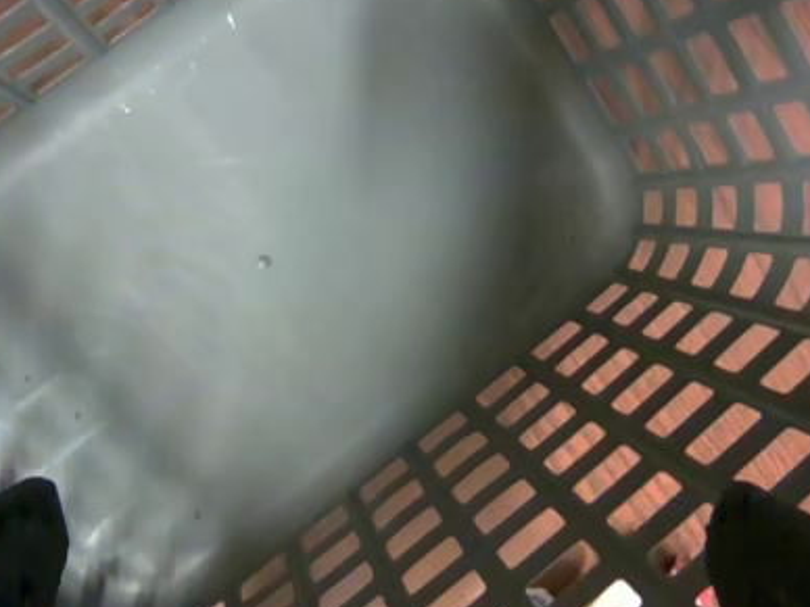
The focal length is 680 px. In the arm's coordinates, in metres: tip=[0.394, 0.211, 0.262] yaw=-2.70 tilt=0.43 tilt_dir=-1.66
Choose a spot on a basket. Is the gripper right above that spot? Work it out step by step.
Basket: at (710, 322)
Where the gripper would land: (270, 311)
Offset right in the picture ≈ 0.167 m
Offset up in the picture ≈ 0.002 m
Picture right, in the arm's axes = (cos(yaw), sin(yaw)) = (cos(-2.70), sin(-2.70)) = (-0.904, -0.427)
Picture up, in the arm's axes = (-sin(yaw), cos(yaw)) = (0.427, -0.904)
Move = offset right × picture right + offset up × picture up = 0.167 × (-0.904, -0.427) + 0.002 × (0.427, -0.904) = (-0.150, -0.073) m
New position = tip + move = (0.394, 0.211) + (-0.150, -0.073) = (0.244, 0.138) m
Length of the move = √((-0.150)² + (-0.073)²) = 0.167 m
Lined up (within 0.02 m)? 0.167 ≥ 0.02, so no
